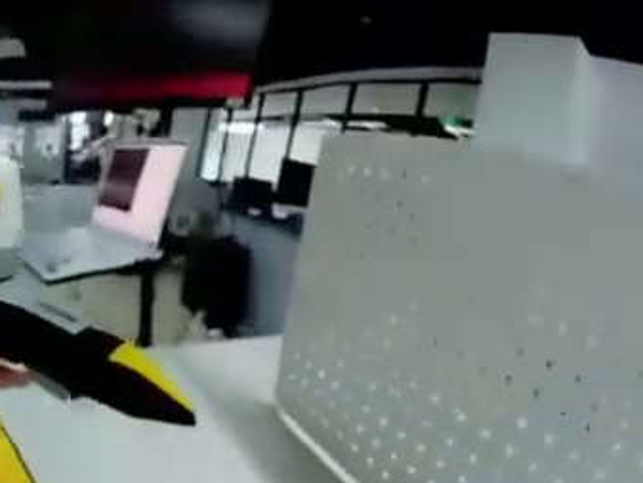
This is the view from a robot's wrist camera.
### Is point x=546, y=476 less than 0.5 metres from the camera? Return a boolean.
true

### What depth would a depth sensor at the camera report for the plate near x=601, y=455? Roughly is fine.
roughly 0.2 metres

### What's the z-distance of point x=226, y=207 from the camera? Roughly is fine.
roughly 3.0 metres

### Point x=140, y=258 or point x=52, y=140, which one's closer?
point x=140, y=258

### Farther one, point x=298, y=92 or point x=588, y=453?
point x=298, y=92

### How far does point x=224, y=220 lie from the point of view of this shot? Roughly is fine.
roughly 3.0 metres

